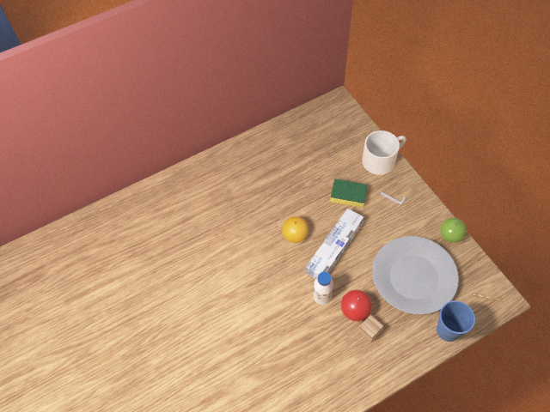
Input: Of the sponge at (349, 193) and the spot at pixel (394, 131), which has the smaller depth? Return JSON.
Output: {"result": "sponge at (349, 193)"}
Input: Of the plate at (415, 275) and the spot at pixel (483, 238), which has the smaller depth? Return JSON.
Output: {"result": "plate at (415, 275)"}
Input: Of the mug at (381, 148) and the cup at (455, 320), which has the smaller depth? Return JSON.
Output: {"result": "cup"}
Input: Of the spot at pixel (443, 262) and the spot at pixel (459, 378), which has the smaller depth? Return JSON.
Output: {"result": "spot at pixel (443, 262)"}
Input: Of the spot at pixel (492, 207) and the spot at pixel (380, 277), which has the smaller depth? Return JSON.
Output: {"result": "spot at pixel (380, 277)"}
